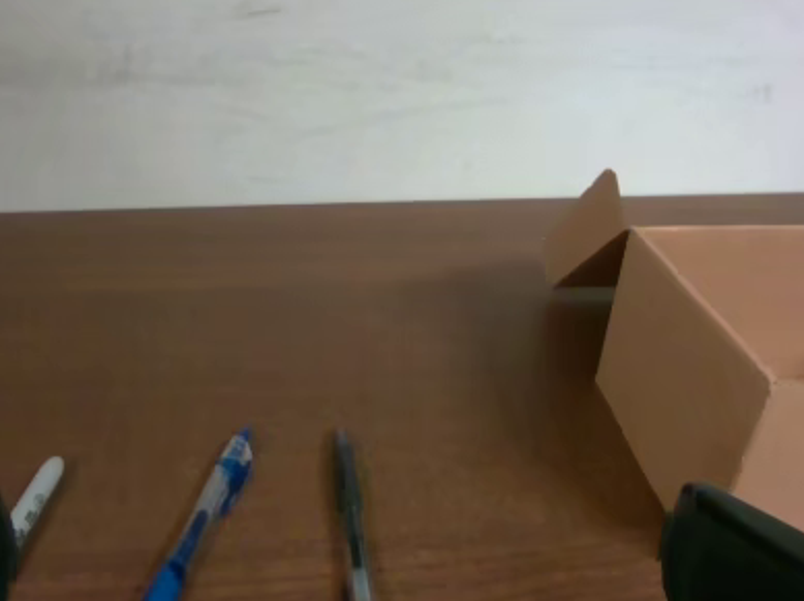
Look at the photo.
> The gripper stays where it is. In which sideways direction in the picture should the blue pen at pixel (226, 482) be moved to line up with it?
Right.
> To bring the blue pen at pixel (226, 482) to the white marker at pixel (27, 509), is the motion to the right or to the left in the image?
Left.
